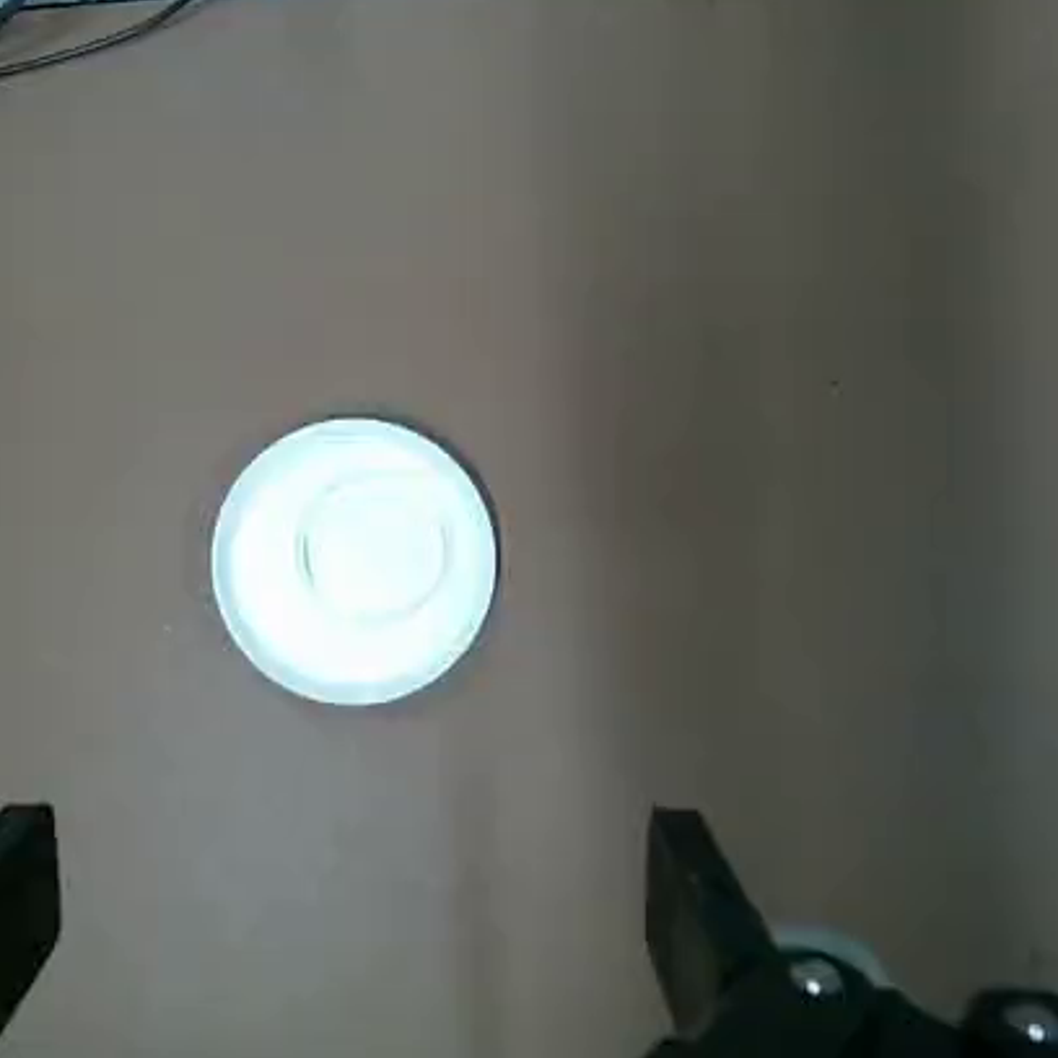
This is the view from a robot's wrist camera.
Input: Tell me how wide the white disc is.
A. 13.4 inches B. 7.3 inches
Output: B
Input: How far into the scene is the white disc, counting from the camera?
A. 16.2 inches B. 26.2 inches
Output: B
